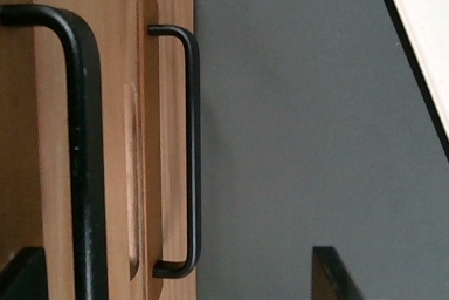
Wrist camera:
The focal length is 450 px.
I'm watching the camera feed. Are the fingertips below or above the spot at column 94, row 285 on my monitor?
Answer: In the image, the fingertips are above the spot at column 94, row 285.
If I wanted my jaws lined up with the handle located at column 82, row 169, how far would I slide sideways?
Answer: 0.030 meters to the left, more or less.
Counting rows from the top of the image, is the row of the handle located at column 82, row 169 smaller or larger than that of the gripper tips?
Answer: The row number is smaller for the handle located at column 82, row 169.
